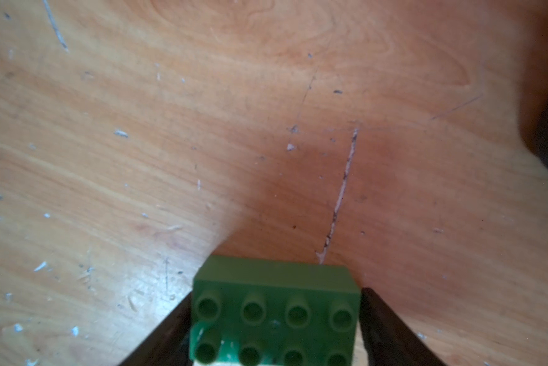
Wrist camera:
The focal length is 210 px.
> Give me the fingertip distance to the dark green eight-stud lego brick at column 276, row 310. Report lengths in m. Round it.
0.02 meters
